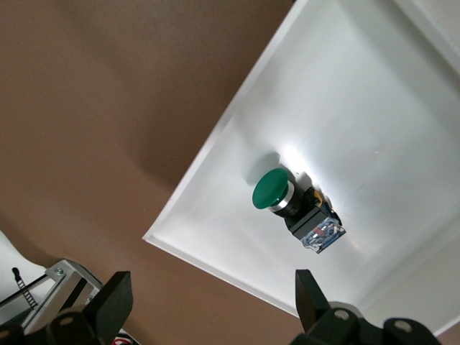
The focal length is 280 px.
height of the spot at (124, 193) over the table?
0.0 centimetres
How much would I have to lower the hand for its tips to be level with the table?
17.0 centimetres
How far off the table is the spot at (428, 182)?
7.4 centimetres
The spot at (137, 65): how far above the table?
0.0 centimetres
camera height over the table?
29.8 centimetres
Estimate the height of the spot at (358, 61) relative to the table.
7.6 centimetres
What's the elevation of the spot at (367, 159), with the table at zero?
7.4 centimetres
